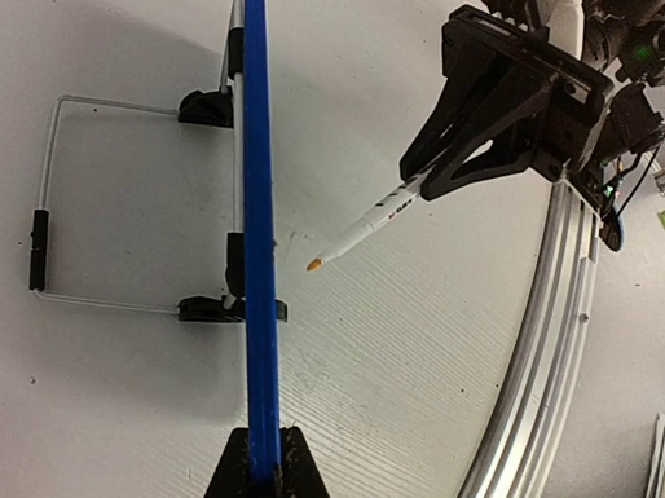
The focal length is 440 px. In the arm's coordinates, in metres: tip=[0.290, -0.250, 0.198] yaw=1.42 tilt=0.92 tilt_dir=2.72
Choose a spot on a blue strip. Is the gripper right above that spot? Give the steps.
Blue strip: at (260, 290)
Going straight down, the gripper lands at: (172, 415)
Error right in the picture ~ -0.011 m, ignoring height (the point only appears right of the landing spot because of the viewpoint)
Error up in the picture ~ 0.031 m
Picture right, in the arm's axes = (cos(yaw), sin(yaw)) = (cos(1.42), sin(1.42)) = (0.150, 0.989)
Picture up, in the arm's axes = (-sin(yaw), cos(yaw)) = (-0.989, 0.150)
Move = error right * picture right + error up * picture up = -0.011 * (0.150, 0.989) + 0.031 * (-0.989, 0.150) = (-0.032, -0.006) m
New position = tip + move = (0.290, -0.250) + (-0.032, -0.006) = (0.258, -0.256) m
Distance to move = sqrt((-0.032)**2 + (-0.006)**2) = 0.033 m
Lined up (within 0.02 m)? 0.033 >= 0.02, so no
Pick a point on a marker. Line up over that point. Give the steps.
Marker: at (401, 199)
Going straight down, the gripper lands at: (172, 415)
Error right in the picture ~ 0.083 m
Error up in the picture ~ 0.101 m
Picture right, in the arm's axes = (cos(yaw), sin(yaw)) = (cos(1.42), sin(1.42)) = (0.150, 0.989)
Picture up, in the arm's axes = (-sin(yaw), cos(yaw)) = (-0.989, 0.150)
Move = error right * picture right + error up * picture up = 0.083 * (0.150, 0.989) + 0.101 * (-0.989, 0.150) = (-0.087, 0.097) m
New position = tip + move = (0.290, -0.250) + (-0.087, 0.097) = (0.203, -0.153) m
Distance to move = sqrt((-0.087)**2 + 0.097**2) = 0.130 m
Lined up before the move (within 0.02 m)? 0.130 >= 0.02, so no
